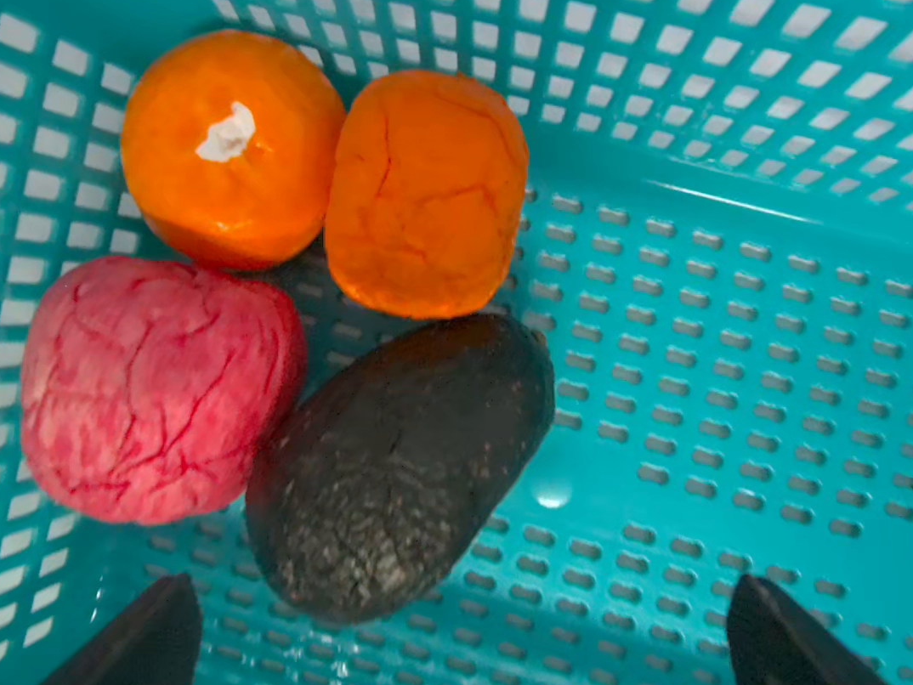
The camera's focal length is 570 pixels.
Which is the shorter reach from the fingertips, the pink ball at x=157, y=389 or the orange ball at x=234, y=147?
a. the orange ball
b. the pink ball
b
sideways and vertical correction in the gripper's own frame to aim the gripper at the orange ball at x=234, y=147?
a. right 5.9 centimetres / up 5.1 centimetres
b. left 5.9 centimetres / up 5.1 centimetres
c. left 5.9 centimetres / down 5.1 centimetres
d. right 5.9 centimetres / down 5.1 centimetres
b
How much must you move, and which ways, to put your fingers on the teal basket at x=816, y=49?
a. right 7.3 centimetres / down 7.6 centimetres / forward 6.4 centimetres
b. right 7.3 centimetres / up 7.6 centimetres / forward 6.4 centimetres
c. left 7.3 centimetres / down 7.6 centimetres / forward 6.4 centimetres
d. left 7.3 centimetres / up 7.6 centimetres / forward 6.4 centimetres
b
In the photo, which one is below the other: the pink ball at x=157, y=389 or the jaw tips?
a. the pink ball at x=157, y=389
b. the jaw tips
b
